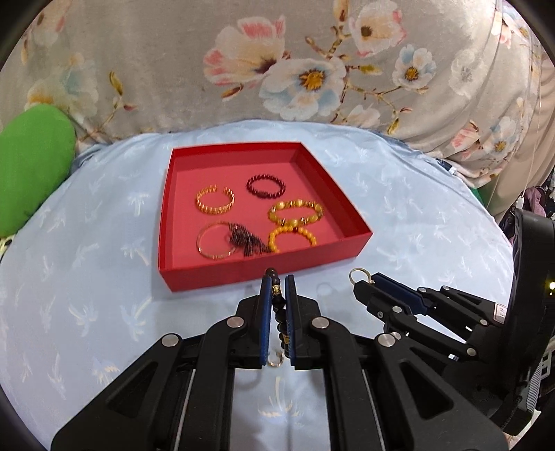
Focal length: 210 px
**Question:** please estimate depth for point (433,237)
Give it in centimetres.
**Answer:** 33.4 centimetres

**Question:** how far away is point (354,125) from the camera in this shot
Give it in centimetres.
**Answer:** 58.0 centimetres

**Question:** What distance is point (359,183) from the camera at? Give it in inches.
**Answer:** 16.0 inches

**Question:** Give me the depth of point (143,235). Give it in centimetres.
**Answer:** 24.4 centimetres

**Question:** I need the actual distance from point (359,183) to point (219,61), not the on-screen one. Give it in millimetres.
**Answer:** 401 millimetres

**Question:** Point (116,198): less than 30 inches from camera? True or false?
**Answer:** true

